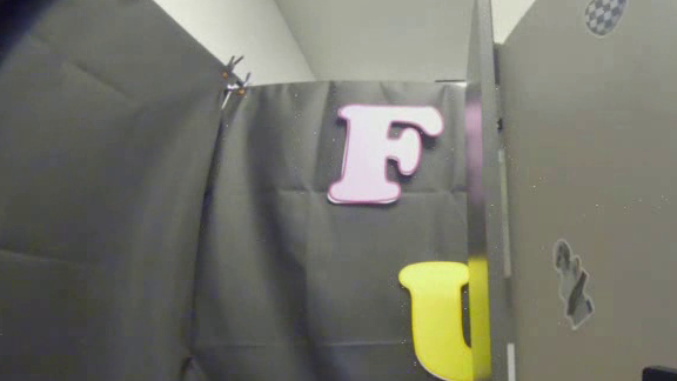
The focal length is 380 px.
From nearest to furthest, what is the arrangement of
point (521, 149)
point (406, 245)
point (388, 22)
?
point (521, 149) → point (406, 245) → point (388, 22)

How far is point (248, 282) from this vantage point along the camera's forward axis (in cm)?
82.7

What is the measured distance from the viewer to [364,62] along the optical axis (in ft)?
8.677

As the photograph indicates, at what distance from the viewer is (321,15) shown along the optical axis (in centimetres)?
224.2

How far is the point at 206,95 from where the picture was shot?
1.067 m

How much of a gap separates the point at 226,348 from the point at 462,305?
1.794 feet

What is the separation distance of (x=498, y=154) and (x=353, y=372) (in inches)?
24.45

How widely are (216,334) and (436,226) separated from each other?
591mm

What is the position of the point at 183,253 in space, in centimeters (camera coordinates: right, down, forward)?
(-37.0, 13.5, 82.2)

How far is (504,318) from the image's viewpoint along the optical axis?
27.8 centimetres

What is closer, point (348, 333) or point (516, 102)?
point (516, 102)

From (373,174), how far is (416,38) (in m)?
1.819

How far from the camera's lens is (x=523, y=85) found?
31.7cm

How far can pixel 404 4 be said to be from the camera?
2.081m

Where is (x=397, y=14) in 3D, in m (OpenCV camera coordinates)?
(0.244, -1.284, 2.169)

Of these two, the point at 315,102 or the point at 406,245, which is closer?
the point at 406,245

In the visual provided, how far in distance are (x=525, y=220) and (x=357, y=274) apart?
591 mm

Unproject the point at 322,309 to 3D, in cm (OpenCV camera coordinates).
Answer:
(-4.4, 28.8, 79.1)

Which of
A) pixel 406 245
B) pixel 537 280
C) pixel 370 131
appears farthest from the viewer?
pixel 370 131

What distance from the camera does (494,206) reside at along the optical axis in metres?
0.313

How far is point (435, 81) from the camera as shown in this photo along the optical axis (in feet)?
3.702

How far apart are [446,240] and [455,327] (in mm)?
238
